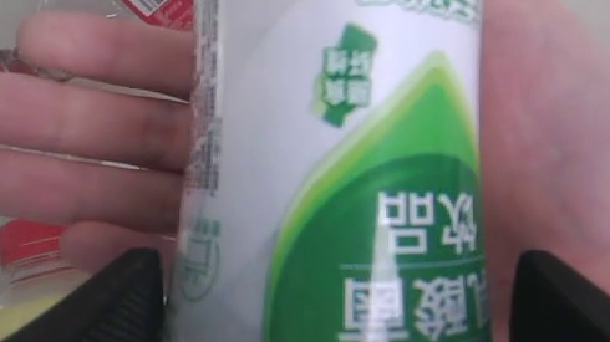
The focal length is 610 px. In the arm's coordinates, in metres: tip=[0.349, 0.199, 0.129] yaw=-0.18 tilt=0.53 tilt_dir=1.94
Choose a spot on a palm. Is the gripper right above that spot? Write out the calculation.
Palm: pixel (575, 136)
Where the gripper would land: (344, 295)
Offset right in the image ≈ 0.045 m
Offset up in the image ≈ 0.033 m
Image right, in the arm's axes = (cos(yaw), sin(yaw)) = (cos(-0.18), sin(-0.18)) = (0.984, -0.179)
Image up, in the arm's axes = (-sin(yaw), cos(yaw)) = (0.179, 0.984)
Move = offset right × image right + offset up × image up = 0.045 × (0.984, -0.179) + 0.033 × (0.179, 0.984) = (0.050, 0.024) m
Goal = tip + move = (0.349, 0.199) + (0.050, 0.024) = (0.399, 0.223) m
Distance to move = √(0.050² + 0.024²) = 0.055 m
Lined up (within 0.02 m)? 0.055 ≥ 0.02, so no
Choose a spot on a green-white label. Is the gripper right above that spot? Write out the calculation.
Green-white label: pixel (351, 162)
Where the gripper would land: (344, 295)
Offset right in the image ≈ 0.009 m
Offset up in the image ≈ 0.025 m
Image right, in the arm's axes = (cos(yaw), sin(yaw)) = (cos(-0.18), sin(-0.18)) = (0.984, -0.179)
Image up, in the arm's axes = (-sin(yaw), cos(yaw)) = (0.179, 0.984)
Move = offset right × image right + offset up × image up = 0.009 × (0.984, -0.179) + 0.025 × (0.179, 0.984) = (0.013, 0.023) m
Goal = tip + move = (0.349, 0.199) + (0.013, 0.023) = (0.362, 0.222) m
Distance to move = √(0.013² + 0.023²) = 0.026 m
Lined up (within 0.02 m)? 0.026 ≥ 0.02, so no
